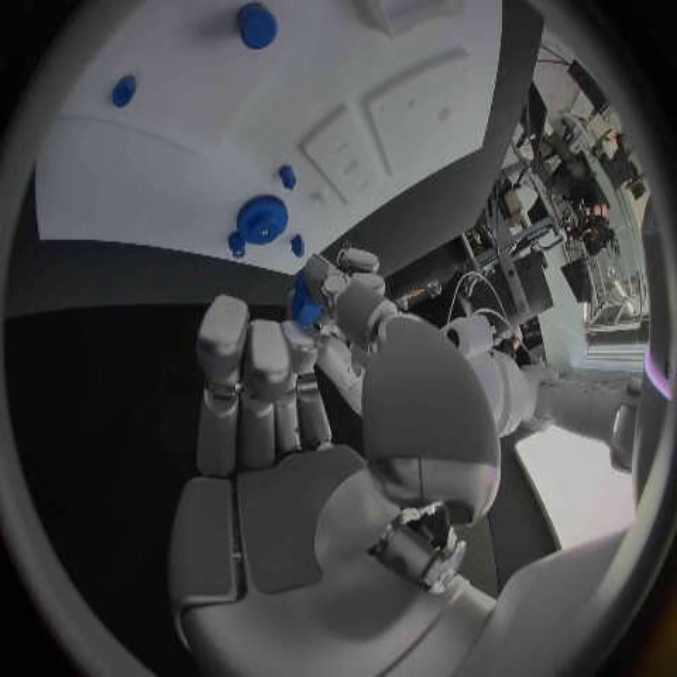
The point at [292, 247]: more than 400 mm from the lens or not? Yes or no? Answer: no
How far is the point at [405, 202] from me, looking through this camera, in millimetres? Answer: 289 mm
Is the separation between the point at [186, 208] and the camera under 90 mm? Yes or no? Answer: no
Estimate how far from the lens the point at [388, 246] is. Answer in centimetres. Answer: 44.4 cm
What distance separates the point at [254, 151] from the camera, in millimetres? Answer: 126 mm
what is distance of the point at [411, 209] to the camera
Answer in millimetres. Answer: 316 mm
